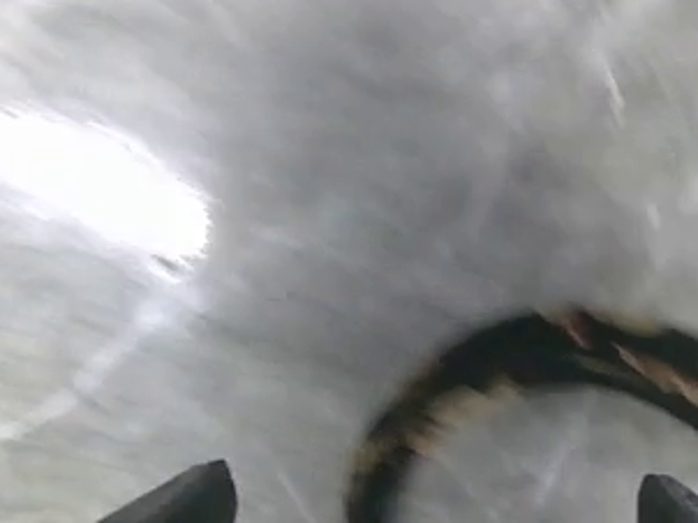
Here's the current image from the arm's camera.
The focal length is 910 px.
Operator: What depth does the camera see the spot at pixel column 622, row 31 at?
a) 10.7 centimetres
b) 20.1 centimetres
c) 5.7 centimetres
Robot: b
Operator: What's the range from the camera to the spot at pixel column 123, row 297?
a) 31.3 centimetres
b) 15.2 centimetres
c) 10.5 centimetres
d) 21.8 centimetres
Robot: d
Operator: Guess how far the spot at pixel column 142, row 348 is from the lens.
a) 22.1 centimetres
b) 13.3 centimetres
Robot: a
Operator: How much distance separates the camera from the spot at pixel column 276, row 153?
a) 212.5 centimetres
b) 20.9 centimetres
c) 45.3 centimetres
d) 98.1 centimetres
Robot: b
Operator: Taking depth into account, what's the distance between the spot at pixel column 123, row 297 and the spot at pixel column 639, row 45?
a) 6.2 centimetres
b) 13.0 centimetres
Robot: b
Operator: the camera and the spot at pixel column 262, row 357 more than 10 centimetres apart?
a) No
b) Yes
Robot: b
